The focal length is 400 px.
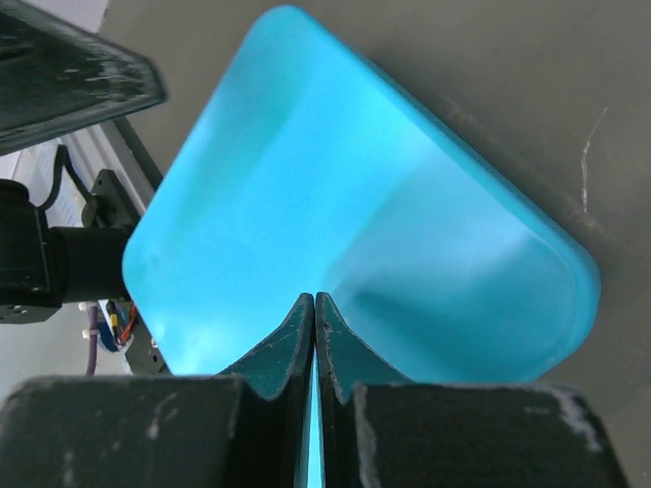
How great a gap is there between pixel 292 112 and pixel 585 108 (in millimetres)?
119

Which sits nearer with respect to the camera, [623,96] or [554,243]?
[554,243]

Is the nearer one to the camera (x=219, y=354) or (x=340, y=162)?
(x=340, y=162)

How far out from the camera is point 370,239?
144 mm

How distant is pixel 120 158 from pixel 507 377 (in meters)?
0.385

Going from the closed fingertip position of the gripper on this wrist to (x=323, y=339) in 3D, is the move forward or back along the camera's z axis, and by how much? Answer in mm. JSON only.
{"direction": "back", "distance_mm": 50}

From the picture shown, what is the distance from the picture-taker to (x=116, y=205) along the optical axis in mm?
369

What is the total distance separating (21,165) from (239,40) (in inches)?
17.40

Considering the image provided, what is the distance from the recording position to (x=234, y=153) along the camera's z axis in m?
0.187

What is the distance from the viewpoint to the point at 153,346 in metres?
0.338

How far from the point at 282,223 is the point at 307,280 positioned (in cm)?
2.7

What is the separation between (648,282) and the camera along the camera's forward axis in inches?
5.85

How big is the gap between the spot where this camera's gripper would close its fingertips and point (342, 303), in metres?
0.011

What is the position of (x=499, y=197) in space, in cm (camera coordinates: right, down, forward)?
(5.2, -1.5, 11.9)

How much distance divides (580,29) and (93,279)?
13.49 inches

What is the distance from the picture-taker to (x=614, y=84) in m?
0.154

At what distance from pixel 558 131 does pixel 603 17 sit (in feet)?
0.147

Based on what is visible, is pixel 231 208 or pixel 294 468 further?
pixel 231 208

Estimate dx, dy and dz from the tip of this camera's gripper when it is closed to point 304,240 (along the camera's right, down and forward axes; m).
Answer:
(-0.005, -0.023, 0.013)

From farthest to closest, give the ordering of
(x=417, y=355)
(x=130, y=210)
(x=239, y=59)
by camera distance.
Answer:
1. (x=130, y=210)
2. (x=239, y=59)
3. (x=417, y=355)

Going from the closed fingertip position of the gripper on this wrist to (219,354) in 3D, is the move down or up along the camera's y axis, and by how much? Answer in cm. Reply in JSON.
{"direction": "down", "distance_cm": 3.2}

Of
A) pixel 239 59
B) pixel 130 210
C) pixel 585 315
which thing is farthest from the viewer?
pixel 130 210

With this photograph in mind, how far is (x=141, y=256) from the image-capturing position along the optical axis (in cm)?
23.5

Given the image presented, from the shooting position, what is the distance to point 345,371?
78 millimetres

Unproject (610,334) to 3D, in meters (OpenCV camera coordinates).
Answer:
(0.113, 0.035, 0.156)

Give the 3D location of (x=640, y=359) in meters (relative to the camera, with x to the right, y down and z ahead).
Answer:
(0.120, 0.043, 0.150)

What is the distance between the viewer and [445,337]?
12.9 centimetres
